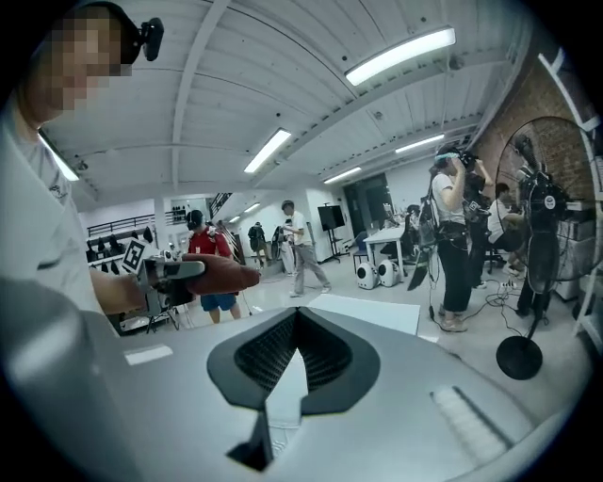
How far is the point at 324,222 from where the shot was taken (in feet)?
13.34

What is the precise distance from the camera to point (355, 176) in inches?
178.74

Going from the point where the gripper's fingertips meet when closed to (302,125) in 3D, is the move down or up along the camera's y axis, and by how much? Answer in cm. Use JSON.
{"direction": "up", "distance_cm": 199.3}

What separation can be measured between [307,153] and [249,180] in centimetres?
188.6

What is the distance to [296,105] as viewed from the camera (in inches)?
62.96

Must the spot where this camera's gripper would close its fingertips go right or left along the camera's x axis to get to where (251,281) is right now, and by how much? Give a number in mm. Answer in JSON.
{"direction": "left", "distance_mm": 89}

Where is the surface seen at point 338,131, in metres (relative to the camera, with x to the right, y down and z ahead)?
(0.753, -2.133, 2.395)

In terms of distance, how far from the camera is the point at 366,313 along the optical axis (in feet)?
1.03

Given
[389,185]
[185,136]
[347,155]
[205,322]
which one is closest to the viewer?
[185,136]

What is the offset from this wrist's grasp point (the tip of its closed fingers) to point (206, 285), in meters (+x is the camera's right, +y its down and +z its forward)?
(-0.170, 0.036, 0.127)

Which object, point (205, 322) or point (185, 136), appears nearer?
point (185, 136)

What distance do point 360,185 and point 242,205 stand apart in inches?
164.92

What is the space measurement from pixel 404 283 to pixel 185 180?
4988mm

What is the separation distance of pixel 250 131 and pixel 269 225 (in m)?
3.48

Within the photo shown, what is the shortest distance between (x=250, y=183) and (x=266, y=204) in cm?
125.2

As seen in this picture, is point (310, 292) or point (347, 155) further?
point (347, 155)

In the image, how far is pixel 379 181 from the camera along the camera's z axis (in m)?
4.20

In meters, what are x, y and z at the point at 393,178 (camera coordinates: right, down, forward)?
(3.098, -2.014, 4.079)

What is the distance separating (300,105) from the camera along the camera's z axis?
5.280 ft

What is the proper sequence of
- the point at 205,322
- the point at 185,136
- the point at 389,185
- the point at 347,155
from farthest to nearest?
the point at 389,185 → the point at 347,155 → the point at 205,322 → the point at 185,136

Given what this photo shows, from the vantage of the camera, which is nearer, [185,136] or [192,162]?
[185,136]

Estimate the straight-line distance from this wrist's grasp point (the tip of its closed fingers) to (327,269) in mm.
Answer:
3629

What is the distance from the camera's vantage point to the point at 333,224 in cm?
425.1

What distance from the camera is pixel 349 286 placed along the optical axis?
2394 millimetres

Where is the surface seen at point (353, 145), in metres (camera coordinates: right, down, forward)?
(1.306, -2.298, 3.034)

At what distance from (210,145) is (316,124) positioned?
1870 mm

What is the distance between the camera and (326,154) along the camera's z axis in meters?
3.35
